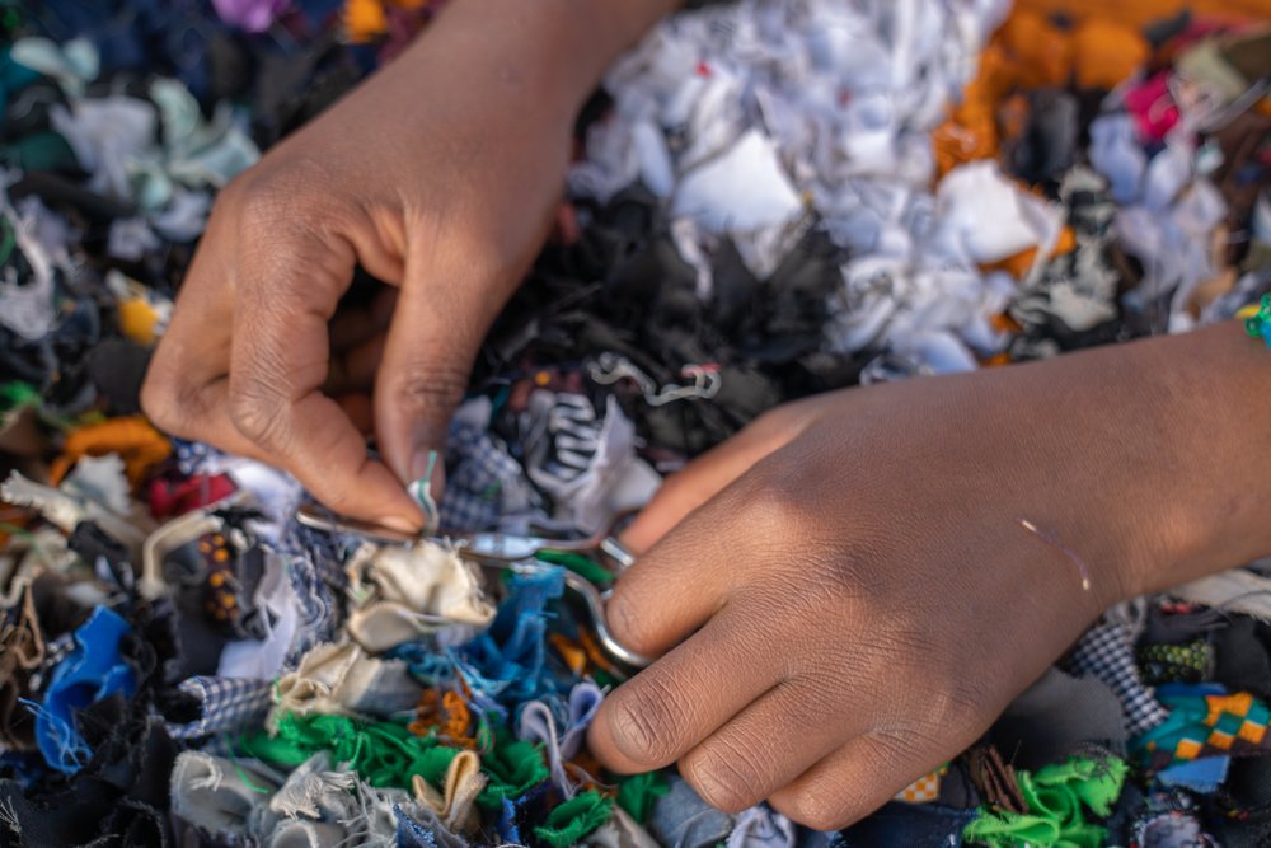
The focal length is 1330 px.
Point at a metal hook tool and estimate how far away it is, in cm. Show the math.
Pixel: (505, 560)
Edges: (301, 506), (650, 659)
Apparent span = sqrt((650 - 301)**2 + (659 - 506)**2) = 381 px
True span ~ 9.0 cm
Depth = focal length * true span / apparent span = 1330 * 9.0 / 381 = 31.4 cm
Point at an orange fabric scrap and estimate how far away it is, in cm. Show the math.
Pixel: (118, 443)
Edges: (54, 460), (170, 443)
Apparent span = sqrt((170 - 54)**2 + (460 - 443)**2) = 117 px
True span ~ 3.0 cm
Depth = focal length * true span / apparent span = 1330 * 3.0 / 117 = 34.1 cm
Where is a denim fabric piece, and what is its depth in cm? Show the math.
Pixel: (83, 688)
Edges: (48, 764), (116, 613)
Apparent span = sqrt((116 - 48)**2 + (764 - 613)**2) = 166 px
True span ~ 3.7 cm
Depth = focal length * true span / apparent span = 1330 * 3.7 / 166 = 29.6 cm
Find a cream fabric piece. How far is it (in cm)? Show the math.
Pixel: (345, 685)
Edges: (277, 689), (422, 687)
Apparent span = sqrt((422 - 277)**2 + (689 - 687)**2) = 145 px
True span ~ 3.2 cm
Depth = focal length * true span / apparent span = 1330 * 3.2 / 145 = 29.4 cm
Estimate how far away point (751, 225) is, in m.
0.377
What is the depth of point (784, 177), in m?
0.376
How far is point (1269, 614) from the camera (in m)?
0.314
